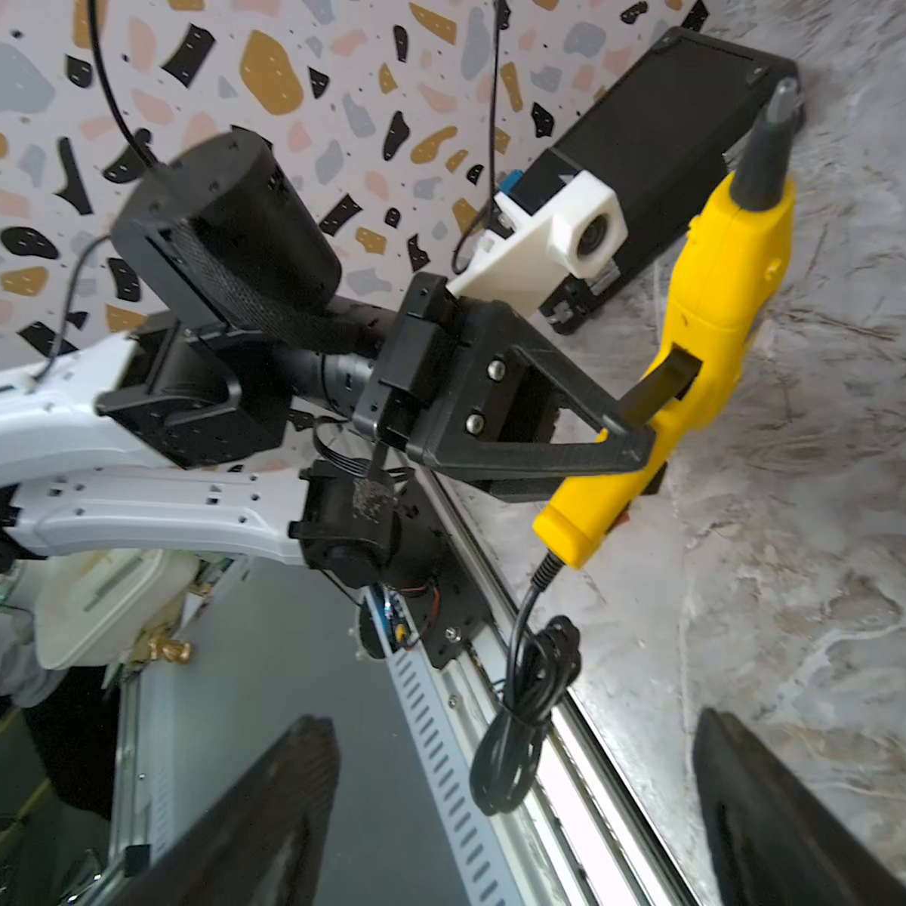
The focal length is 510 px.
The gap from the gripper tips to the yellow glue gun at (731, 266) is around 125 mm.
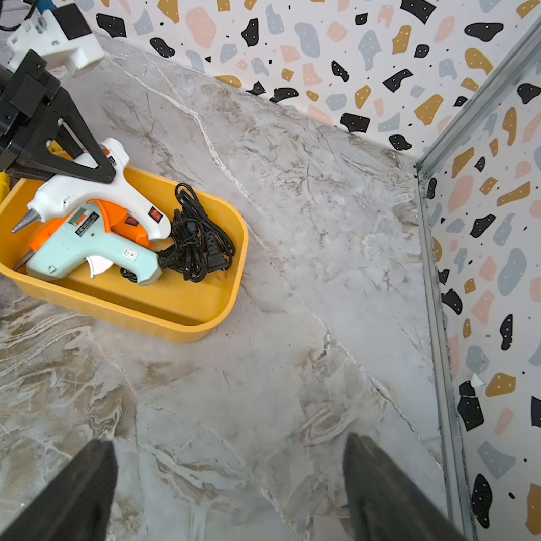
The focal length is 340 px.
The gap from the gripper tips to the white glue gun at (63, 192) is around 276 mm.
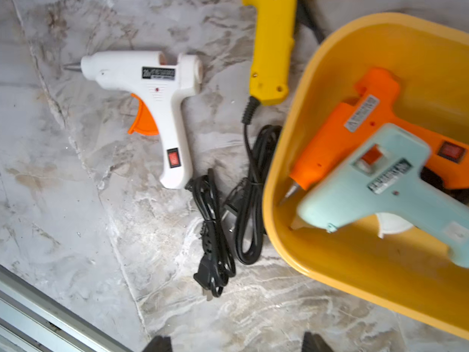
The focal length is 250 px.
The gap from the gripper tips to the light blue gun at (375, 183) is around 140 mm.
